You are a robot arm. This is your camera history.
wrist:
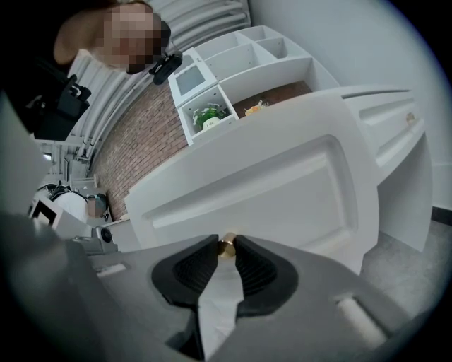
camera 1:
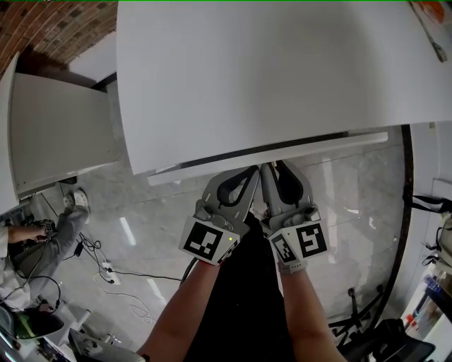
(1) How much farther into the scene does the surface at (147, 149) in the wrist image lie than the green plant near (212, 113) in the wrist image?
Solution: 47.2 cm
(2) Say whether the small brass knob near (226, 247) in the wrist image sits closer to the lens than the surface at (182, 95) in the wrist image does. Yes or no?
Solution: yes
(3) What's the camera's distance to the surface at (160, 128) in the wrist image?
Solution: 97.6 cm
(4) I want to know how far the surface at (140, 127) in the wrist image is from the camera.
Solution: 106.1 cm
